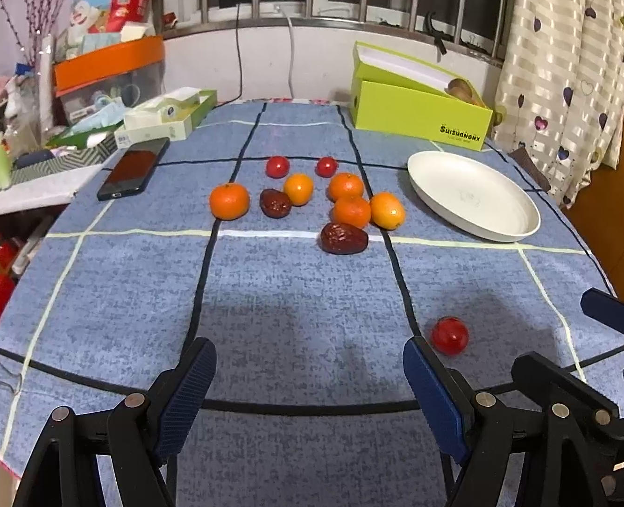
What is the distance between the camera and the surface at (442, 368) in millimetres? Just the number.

86

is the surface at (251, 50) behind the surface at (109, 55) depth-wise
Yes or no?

yes

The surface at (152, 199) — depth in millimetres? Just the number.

300

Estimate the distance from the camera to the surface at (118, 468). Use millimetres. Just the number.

40

